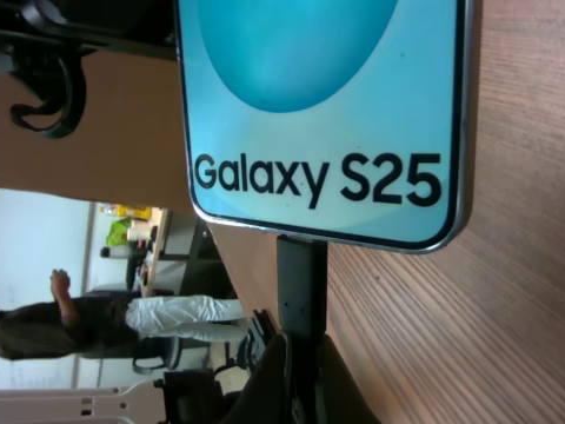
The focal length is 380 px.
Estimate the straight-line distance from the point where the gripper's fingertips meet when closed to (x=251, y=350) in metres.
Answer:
0.455

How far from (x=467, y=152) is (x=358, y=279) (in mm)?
328

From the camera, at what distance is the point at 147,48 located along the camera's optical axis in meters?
0.118

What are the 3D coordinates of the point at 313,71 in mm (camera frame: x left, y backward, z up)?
(-6, -72, 27)

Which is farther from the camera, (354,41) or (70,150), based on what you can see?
(70,150)

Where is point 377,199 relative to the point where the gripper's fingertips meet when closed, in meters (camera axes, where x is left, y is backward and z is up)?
(-0.012, 0.026, 0.037)

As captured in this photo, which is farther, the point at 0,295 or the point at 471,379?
the point at 0,295

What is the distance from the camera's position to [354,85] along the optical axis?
0.222ft

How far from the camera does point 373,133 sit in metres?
0.067

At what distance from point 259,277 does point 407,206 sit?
53.9cm

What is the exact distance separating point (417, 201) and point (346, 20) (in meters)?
0.034

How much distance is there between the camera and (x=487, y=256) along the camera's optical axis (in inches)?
9.89

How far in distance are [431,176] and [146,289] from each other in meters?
2.342

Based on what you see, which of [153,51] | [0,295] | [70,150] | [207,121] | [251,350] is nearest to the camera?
[207,121]

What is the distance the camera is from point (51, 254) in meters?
2.322

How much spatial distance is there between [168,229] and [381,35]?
2.292 meters

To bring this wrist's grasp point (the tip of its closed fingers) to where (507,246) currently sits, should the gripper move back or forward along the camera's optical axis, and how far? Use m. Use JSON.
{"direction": "forward", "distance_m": 0.144}

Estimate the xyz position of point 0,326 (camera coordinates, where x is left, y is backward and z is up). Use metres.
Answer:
(1.281, -1.797, -0.523)

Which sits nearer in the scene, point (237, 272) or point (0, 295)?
point (237, 272)

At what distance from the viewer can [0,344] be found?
5.897 feet

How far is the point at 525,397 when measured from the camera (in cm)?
22.1

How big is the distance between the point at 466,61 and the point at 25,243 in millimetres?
2690

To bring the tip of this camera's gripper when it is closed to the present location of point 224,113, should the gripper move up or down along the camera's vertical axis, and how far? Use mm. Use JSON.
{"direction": "up", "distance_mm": 57}

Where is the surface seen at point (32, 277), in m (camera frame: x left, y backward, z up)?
(1.475, -2.324, -0.387)

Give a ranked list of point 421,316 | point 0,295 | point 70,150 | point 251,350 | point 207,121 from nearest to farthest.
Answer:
point 207,121, point 421,316, point 251,350, point 70,150, point 0,295

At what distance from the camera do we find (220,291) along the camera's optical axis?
8.026ft

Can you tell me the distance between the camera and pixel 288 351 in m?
0.082
